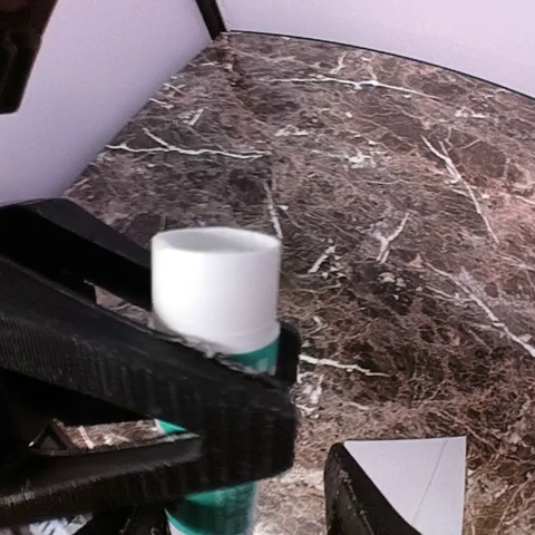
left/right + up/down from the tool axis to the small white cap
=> 5 millimetres to the left / 62 millimetres up.
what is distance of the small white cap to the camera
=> About 57 millimetres.
